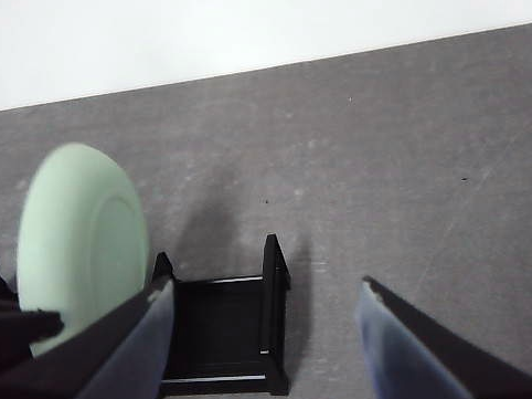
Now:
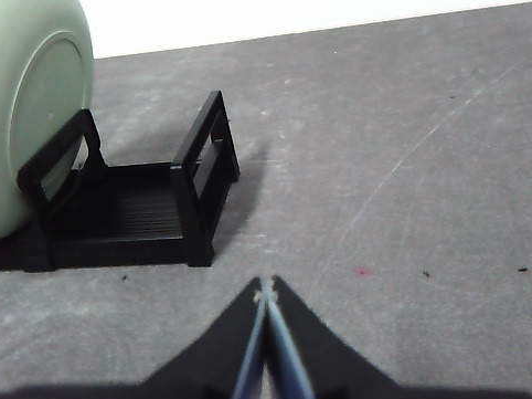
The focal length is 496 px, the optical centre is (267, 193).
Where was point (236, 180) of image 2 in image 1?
[290, 289]
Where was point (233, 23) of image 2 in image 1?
[244, 55]
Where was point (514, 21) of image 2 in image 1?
[517, 57]
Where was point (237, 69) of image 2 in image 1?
[259, 120]
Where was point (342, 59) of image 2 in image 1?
[358, 111]
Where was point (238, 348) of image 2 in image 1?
on the gripper
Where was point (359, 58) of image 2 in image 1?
[373, 110]
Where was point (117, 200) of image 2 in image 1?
[194, 315]
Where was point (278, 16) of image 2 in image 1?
[288, 46]
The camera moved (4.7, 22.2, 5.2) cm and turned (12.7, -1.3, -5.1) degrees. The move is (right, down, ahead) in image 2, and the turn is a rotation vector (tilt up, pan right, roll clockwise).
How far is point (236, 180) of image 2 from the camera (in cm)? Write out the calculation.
In image 1: (290, 289)
Lens distortion: small
Corrected for the turn = (290, 289) rotated by (-12.7, 1.3, 5.1) degrees = (289, 413)
Shift in y = 413 - 180 = 233 px
Pixels from centre = 413 - 193 = 220 px
Depth = (focal length * move down - pixels from centre * move ahead) / shift = (496 * 22.2 - 220 * 5.2) / 233 = (11011.2 - 1144) / 233 = 9867.2 / 233 = 42.3 cm
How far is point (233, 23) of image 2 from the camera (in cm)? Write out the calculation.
In image 1: (244, 55)
Lens distortion: small
Corrected for the turn = (244, 55) rotated by (-12.7, 1.3, 5.1) degrees = (263, 167)
Shift in y = 167 - 23 = 144 px
Pixels from centre = 167 - 193 = -26 px
Depth = (focal length * move down - pixels from centre * move ahead) / shift = (496 * 22.2 - (-26) * 5.2) / 144 = (11011.2 - (-135.2)) / 144 = 11146.4 / 144 = 77.4 cm
